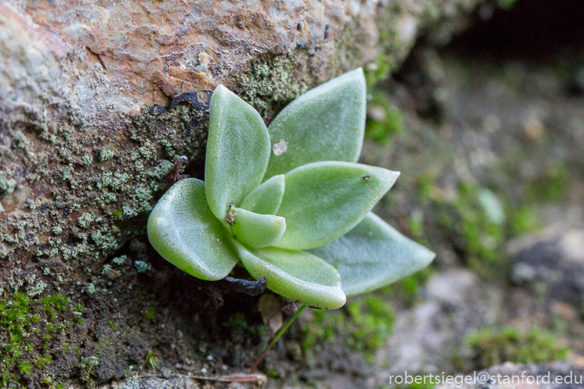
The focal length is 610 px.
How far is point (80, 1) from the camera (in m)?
0.11
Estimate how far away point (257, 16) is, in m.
0.13
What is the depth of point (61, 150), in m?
0.12
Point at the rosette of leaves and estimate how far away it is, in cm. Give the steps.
Location: (287, 202)
Edges: (170, 188), (432, 253)
Span in the image = sqrt((432 - 170)**2 + (253 - 188)**2) = 270 px
True span ~ 5.7 cm
Depth = focal length * true span / span in the image = 610 * 5.7 / 270 = 12.9 cm
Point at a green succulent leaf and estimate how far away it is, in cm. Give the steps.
Location: (233, 151)
Edges: (221, 219), (236, 97)
Span in the image = sqrt((236 - 221)**2 + (219 - 97)**2) = 123 px
True span ~ 2.4 cm
Depth = focal length * true span / span in the image = 610 * 2.4 / 123 = 11.9 cm
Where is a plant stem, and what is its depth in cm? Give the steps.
Location: (276, 338)
Edges: (250, 371), (304, 305)
Span in the image = sqrt((304 - 250)**2 + (371 - 305)**2) = 85 px
True span ~ 1.9 cm
Depth = focal length * true span / span in the image = 610 * 1.9 / 85 = 13.6 cm
